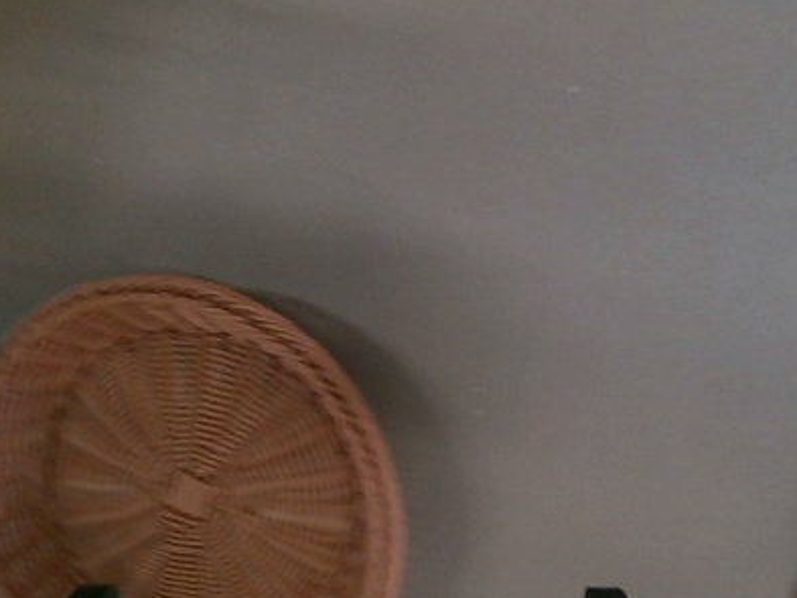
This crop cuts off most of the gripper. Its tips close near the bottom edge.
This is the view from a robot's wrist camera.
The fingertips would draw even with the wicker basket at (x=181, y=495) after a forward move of 13.4 inches.
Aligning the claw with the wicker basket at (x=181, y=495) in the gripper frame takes 5.5 inches left and 4.1 inches down.
